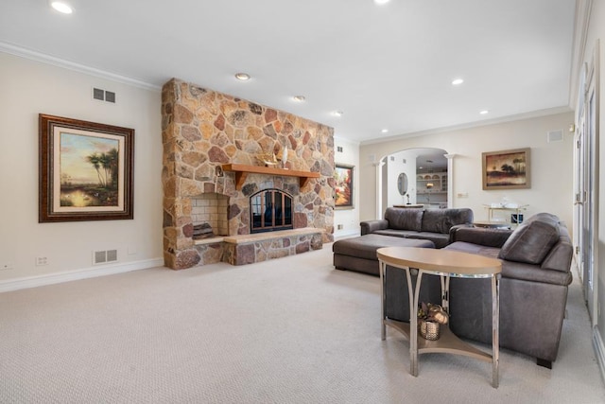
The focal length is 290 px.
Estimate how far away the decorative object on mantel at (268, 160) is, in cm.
540.6
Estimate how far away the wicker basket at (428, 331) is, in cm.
194.3
